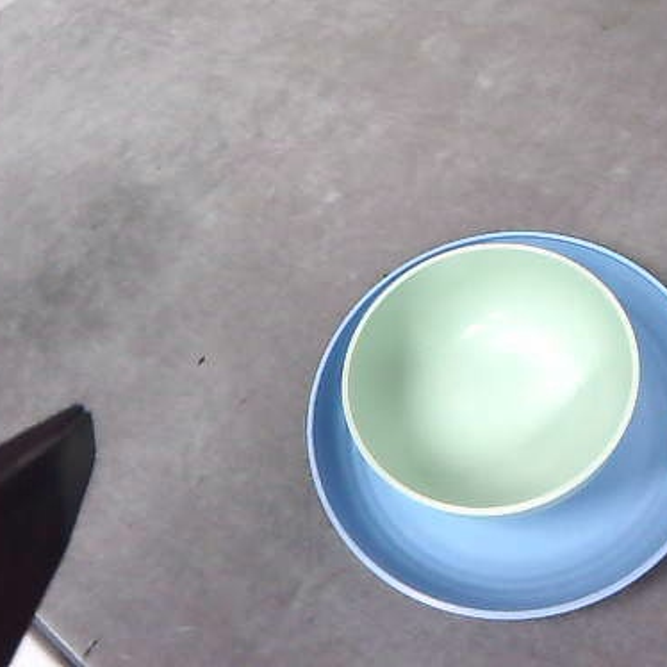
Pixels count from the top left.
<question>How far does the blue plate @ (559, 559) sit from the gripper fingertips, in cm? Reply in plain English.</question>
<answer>The separation between the fingertips and the blue plate @ (559, 559) measures 27.6cm.</answer>
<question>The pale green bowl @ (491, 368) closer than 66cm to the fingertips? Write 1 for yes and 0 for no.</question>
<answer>1</answer>
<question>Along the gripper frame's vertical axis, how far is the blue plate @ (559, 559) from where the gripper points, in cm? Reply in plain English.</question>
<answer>For the arm to point straight at the blue plate @ (559, 559), its up/down shift in gripper coordinates is 19.4cm down.</answer>
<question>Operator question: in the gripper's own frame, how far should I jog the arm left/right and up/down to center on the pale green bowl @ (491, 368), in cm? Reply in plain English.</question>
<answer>The in-plane displacement from the gripper axis to the pale green bowl @ (491, 368) amounts to 5.4cm to the right and 14.7cm down.</answer>
